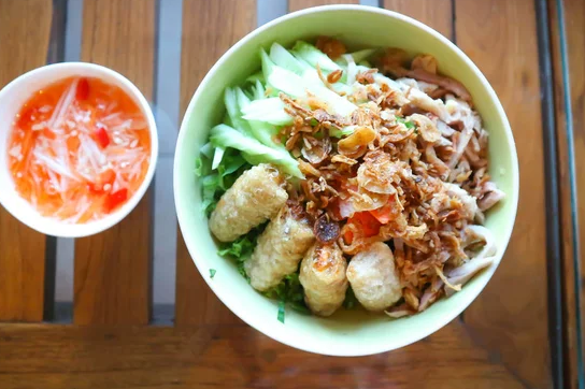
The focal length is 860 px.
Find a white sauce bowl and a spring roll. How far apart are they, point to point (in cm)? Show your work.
White sauce bowl: at (2, 133), depth ≈ 47.4 cm
Spring roll: at (279, 249), depth ≈ 43.3 cm
Gap in the image plane ≈ 16.4 cm
Depth gap = 47.4 - 43.3 = 4.1 cm
Straight-line distance = sqrt(gap in the image plane^2 + depth gap^2) = sqrt(16.4^2 + 4.1^2) = 16.9 cm
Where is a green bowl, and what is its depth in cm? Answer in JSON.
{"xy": [212, 111], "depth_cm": 45.8}
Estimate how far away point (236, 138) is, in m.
0.45
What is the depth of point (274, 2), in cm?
52.7
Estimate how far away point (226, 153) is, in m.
0.46
